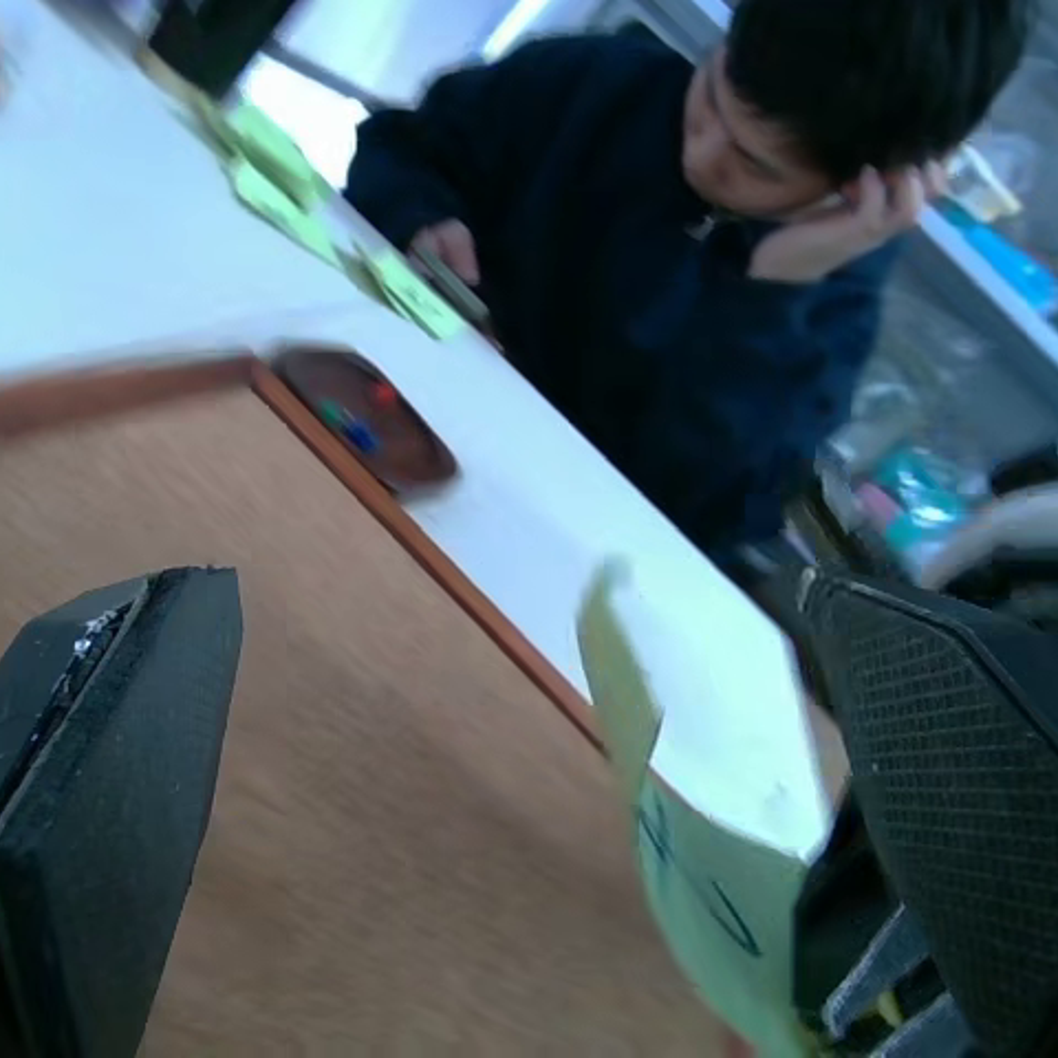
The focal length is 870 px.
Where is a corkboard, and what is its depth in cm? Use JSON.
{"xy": [415, 887], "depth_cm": 21.0}
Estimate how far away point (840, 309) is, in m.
0.78
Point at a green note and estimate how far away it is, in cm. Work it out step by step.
Position in the image: (254, 188)
Edge pixels: (228, 167), (338, 258)
Size in pixels = sqrt((338 - 228)^2 + (258 - 167)^2) = 143 px
Real size: about 8.7 cm
Depth = focal length * real size / size in pixels = 870 * 8.7 / 143 = 52.9 cm
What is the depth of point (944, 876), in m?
0.08
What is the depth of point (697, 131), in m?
0.72
